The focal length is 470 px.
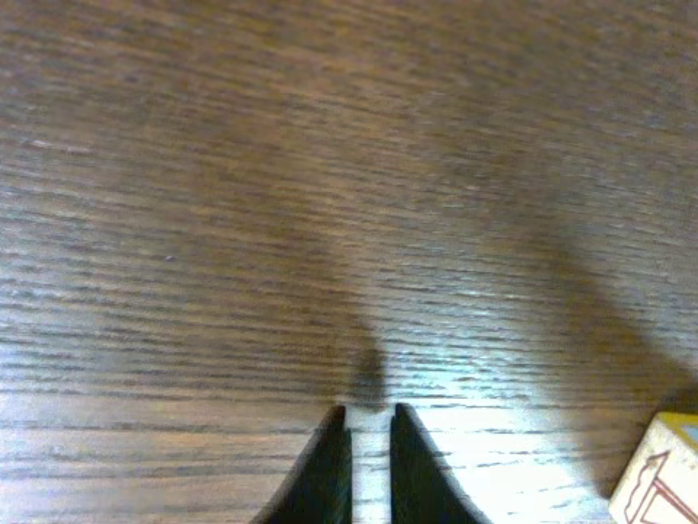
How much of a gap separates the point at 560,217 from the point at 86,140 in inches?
3.42

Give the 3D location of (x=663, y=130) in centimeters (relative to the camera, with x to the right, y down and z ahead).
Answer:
(6.3, -2.6, 9.0)

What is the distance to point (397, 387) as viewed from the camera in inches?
3.99

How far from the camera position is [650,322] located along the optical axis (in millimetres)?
106

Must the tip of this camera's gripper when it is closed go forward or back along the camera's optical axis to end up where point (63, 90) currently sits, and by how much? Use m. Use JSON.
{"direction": "back", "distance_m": 0.021}

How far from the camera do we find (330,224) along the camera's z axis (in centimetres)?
8.7

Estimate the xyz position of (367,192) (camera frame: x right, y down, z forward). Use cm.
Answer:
(0.3, -1.3, 8.6)

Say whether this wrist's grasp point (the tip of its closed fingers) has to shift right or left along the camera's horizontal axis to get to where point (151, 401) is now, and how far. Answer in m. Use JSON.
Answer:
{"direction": "left", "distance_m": 0.043}

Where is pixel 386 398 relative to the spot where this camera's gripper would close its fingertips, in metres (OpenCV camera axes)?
(0.003, -0.005, 0.007)

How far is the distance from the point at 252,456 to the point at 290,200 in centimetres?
5.6

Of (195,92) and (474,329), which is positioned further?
(474,329)

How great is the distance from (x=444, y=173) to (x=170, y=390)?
6.7 centimetres

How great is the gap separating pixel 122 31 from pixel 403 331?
7.1cm

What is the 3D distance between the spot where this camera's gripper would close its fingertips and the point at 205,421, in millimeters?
34

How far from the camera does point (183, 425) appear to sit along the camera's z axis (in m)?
0.097

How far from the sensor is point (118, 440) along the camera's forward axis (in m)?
0.096

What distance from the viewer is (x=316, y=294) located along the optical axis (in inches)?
3.60

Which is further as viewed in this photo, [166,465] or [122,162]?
[166,465]

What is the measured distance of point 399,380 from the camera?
101mm

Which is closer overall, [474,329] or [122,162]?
[122,162]

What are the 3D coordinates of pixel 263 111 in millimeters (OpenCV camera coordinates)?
(-14, -25, 79)

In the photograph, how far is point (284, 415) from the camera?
0.100m

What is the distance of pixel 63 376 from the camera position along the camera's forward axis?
0.090 meters

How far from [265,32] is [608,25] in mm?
61
